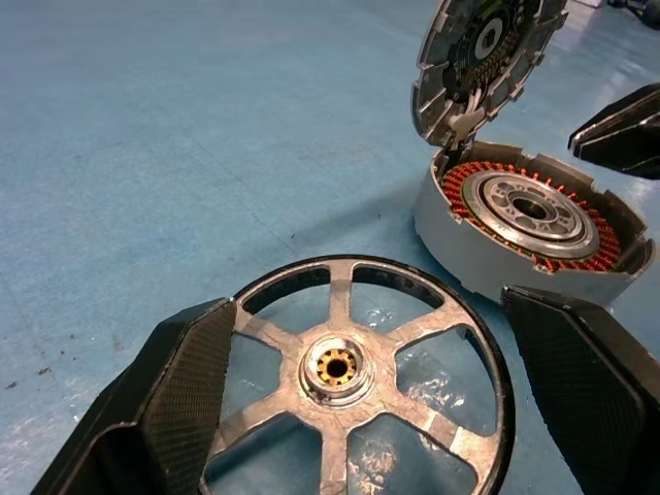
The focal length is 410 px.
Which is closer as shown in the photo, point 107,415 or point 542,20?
point 107,415

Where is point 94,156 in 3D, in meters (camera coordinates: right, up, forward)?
(-0.102, 0.042, 0.175)

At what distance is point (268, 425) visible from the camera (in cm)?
11.1

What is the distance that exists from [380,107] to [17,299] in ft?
0.737

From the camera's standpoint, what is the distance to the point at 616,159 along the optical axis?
0.138m

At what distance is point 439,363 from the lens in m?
0.138

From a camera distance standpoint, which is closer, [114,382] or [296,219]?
[114,382]

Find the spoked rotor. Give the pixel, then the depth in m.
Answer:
[356, 371], 0.101 m

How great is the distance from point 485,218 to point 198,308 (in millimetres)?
111

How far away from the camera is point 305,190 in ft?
0.613

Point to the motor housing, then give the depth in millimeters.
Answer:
[531,222], 155 millimeters

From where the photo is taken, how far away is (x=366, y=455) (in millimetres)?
112

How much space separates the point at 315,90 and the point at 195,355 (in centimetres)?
22.9

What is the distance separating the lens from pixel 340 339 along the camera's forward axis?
0.105 metres

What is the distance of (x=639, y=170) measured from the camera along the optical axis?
0.449 feet

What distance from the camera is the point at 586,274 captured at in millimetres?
132

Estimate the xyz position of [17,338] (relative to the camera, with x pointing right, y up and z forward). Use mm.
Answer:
(-88, -25, 114)

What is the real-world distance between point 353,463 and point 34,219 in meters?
0.136

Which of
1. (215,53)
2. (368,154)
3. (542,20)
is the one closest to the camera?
(542,20)
